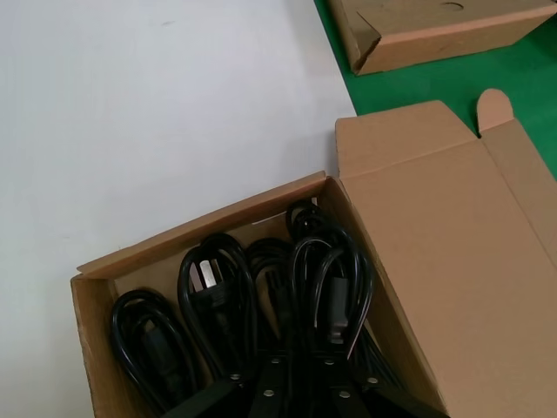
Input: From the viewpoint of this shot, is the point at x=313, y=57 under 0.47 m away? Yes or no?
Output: Yes.
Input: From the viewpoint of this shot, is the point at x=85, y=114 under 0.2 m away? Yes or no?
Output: No.
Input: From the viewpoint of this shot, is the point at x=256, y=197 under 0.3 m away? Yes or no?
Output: Yes.
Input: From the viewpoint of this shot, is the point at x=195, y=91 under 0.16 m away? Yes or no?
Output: No.
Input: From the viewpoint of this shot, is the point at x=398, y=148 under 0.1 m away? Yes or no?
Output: No.
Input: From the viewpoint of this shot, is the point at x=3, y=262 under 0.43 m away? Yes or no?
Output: Yes.
